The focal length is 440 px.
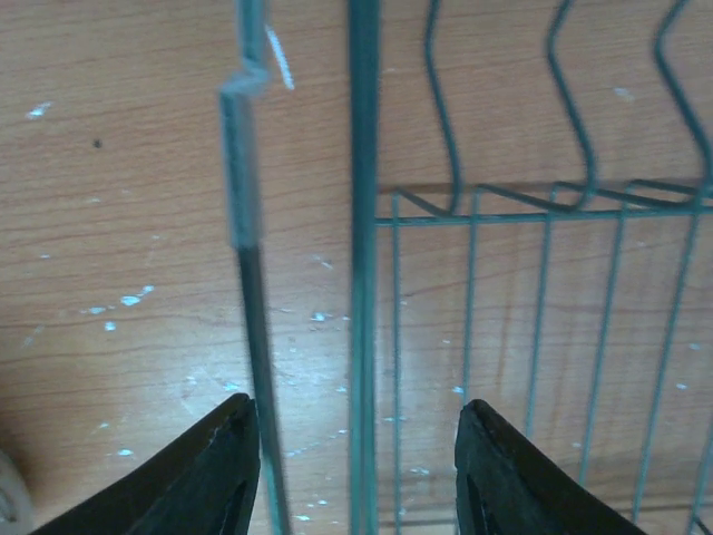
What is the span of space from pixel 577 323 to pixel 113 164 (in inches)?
8.34

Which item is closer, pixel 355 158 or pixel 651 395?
pixel 355 158

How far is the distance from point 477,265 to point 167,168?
0.439 ft

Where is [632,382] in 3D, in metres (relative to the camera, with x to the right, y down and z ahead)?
(0.138, 0.059, 0.216)

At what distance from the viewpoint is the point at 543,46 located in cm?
16.0

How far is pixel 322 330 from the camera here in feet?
0.649

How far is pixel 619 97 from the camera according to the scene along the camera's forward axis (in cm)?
16.8

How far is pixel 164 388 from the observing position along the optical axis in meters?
0.204

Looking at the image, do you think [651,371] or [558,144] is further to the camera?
[651,371]

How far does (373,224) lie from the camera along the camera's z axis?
0.182 meters

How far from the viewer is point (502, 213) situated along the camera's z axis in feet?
0.597

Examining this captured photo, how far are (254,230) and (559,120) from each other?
129mm

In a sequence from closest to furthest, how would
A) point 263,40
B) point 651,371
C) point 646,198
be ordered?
1. point 263,40
2. point 646,198
3. point 651,371

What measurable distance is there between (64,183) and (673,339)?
0.279 metres

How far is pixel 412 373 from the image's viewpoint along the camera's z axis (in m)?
0.208

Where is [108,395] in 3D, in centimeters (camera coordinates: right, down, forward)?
(-11.7, 6.1, 20.4)

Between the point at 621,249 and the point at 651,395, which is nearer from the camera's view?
the point at 621,249

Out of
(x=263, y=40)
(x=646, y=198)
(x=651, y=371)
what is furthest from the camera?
(x=651, y=371)

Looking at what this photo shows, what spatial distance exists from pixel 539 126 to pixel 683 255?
0.302 ft

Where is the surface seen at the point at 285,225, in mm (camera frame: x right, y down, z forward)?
(-29, -16, 180)

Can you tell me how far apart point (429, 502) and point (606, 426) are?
0.102m

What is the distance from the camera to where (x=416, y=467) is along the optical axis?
0.228 meters

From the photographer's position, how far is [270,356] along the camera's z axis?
0.659 ft
